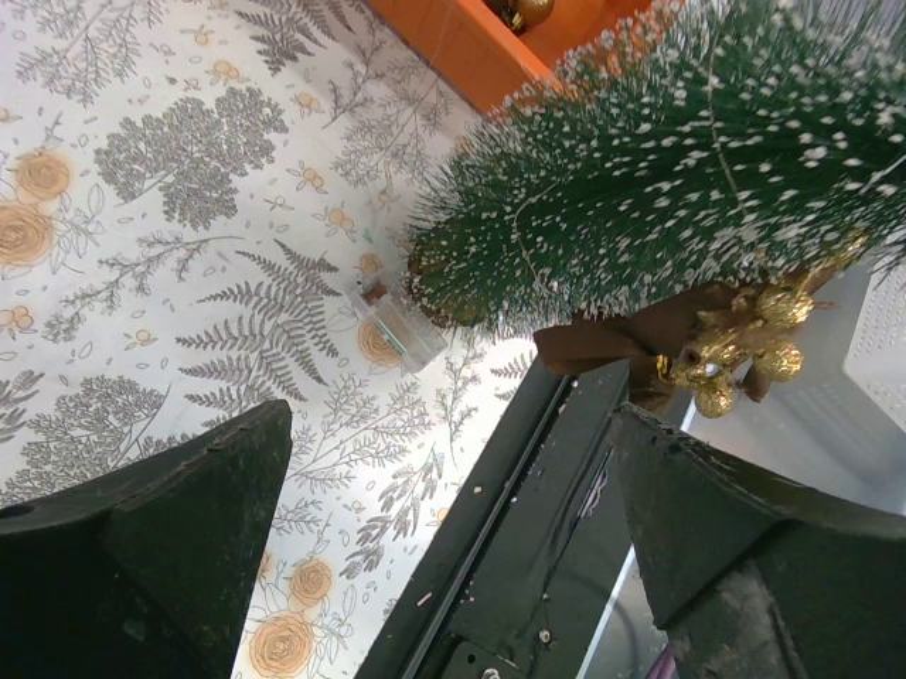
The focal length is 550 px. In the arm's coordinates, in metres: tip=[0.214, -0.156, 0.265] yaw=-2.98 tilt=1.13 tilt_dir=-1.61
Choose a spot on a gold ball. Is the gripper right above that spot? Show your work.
Gold ball: at (784, 304)
Spot straight below the gripper: (301, 446)
Error right in the picture: about 0.086 m
Error up in the picture: about 0.032 m
Picture right, in the arm's axes = (cos(yaw), sin(yaw)) = (cos(-2.98), sin(-2.98)) = (-0.987, -0.161)
Picture up, in the arm's axes = (-sin(yaw), cos(yaw)) = (0.161, -0.987)
Move = error right * picture right + error up * picture up = 0.086 * (-0.987, -0.161) + 0.032 * (0.161, -0.987) = (-0.080, -0.045) m
Target = tip + move = (0.214, -0.156) + (-0.080, -0.045) = (0.134, -0.201) m
Length of the move = sqrt((-0.080)^2 + (-0.045)^2) = 0.092 m
Lined up (within 0.02 m)? 0.092 >= 0.02, so no
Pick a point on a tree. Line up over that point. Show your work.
Tree: at (725, 144)
Spot straight below the gripper: (301, 446)
Error right in the picture: about 0.050 m
Error up in the picture: about 0.064 m
Picture right, in the arm's axes = (cos(yaw), sin(yaw)) = (cos(-2.98), sin(-2.98)) = (-0.987, -0.161)
Picture up, in the arm's axes = (-sin(yaw), cos(yaw)) = (0.161, -0.987)
Move = error right * picture right + error up * picture up = 0.050 * (-0.987, -0.161) + 0.064 * (0.161, -0.987) = (-0.039, -0.071) m
Target = tip + move = (0.214, -0.156) + (-0.039, -0.071) = (0.175, -0.227) m
Length of the move = sqrt((-0.039)^2 + (-0.071)^2) = 0.081 m
Lined up already (within 0.02 m)? 0.081 >= 0.02, so no
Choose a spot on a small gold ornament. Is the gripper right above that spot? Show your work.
Small gold ornament: at (715, 396)
Spot straight below the gripper: (301, 446)
Error right in the picture: about 0.108 m
Error up in the picture: about 0.013 m
Picture right, in the arm's axes = (cos(yaw), sin(yaw)) = (cos(-2.98), sin(-2.98)) = (-0.987, -0.161)
Picture up, in the arm's axes = (-sin(yaw), cos(yaw)) = (0.161, -0.987)
Move = error right * picture right + error up * picture up = 0.108 * (-0.987, -0.161) + 0.013 * (0.161, -0.987) = (-0.105, -0.030) m
Target = tip + move = (0.214, -0.156) + (-0.105, -0.030) = (0.109, -0.186) m
Length of the move = sqrt((-0.105)^2 + (-0.030)^2) = 0.109 m
Lined up (within 0.02 m)? 0.109 >= 0.02, so no
